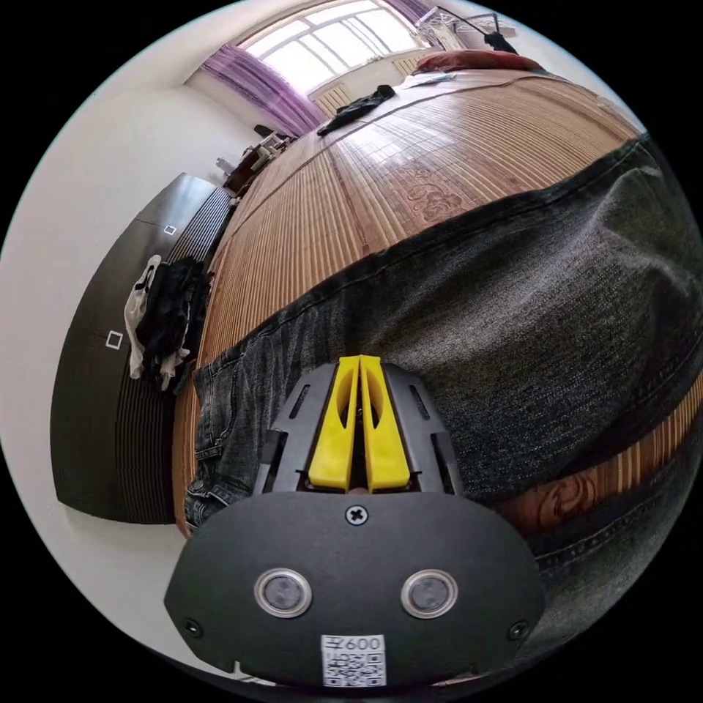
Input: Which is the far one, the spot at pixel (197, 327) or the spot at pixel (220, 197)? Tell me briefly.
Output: That would be the spot at pixel (220, 197).
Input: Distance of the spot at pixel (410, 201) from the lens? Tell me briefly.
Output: 21.0 centimetres or so.
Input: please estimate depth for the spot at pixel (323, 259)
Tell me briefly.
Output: That's 26.8 centimetres.
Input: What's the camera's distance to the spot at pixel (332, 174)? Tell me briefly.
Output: It's 35.4 centimetres away.
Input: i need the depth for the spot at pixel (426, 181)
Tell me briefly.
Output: That's 20.3 centimetres.
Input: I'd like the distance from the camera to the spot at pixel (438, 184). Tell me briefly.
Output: Looks like 19.1 centimetres.
